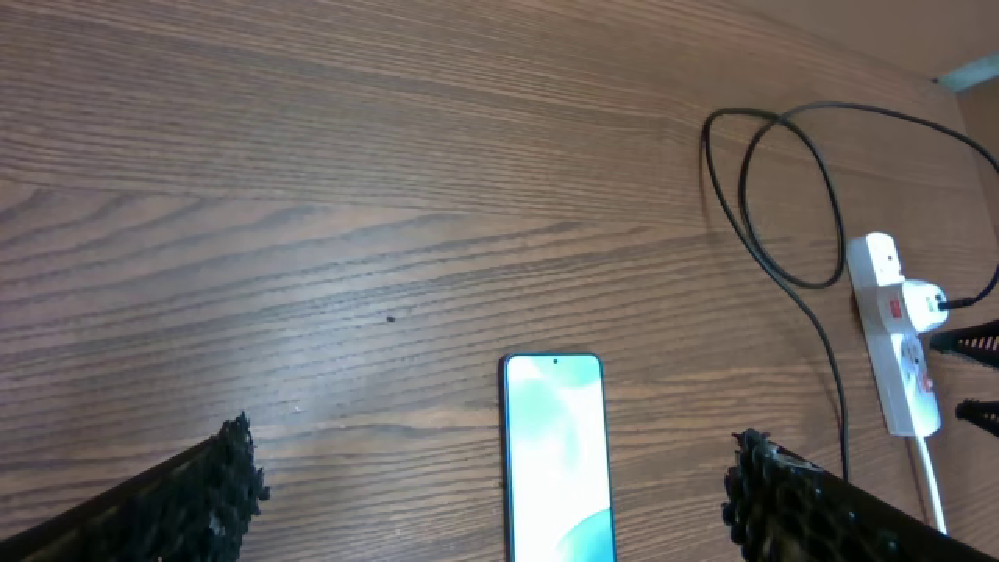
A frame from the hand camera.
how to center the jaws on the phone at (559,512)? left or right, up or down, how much 3.7 cm right and 19.2 cm down.
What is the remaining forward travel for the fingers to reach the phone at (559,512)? 14.7 cm.
